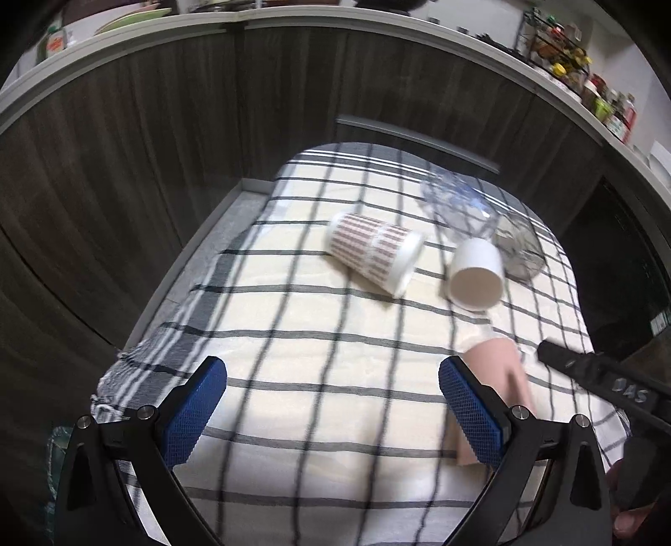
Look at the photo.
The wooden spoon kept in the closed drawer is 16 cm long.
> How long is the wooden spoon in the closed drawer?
The wooden spoon is 16 cm long.
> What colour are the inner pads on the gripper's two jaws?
The inner pads are blue.
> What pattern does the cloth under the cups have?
The cloth has a checked pattern of dark lines on a pale background.
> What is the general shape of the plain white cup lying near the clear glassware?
Roughly cylindrical
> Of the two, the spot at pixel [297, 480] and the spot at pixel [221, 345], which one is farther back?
The spot at pixel [221, 345].
